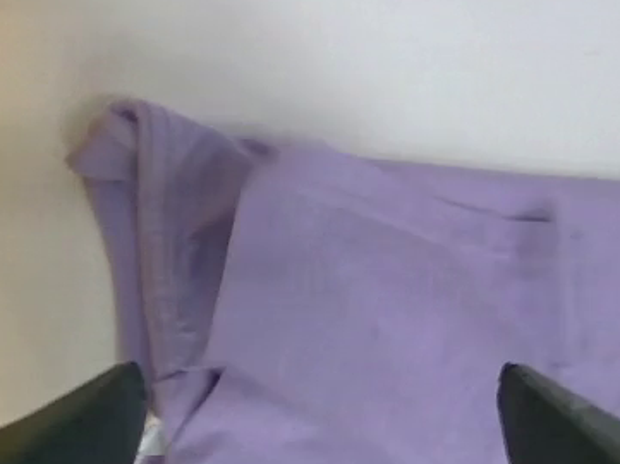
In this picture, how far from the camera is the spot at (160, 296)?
24.9 cm.
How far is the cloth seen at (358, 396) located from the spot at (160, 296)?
9.0 cm.
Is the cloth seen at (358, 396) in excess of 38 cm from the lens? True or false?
False.
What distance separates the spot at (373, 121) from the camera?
26.8 cm.
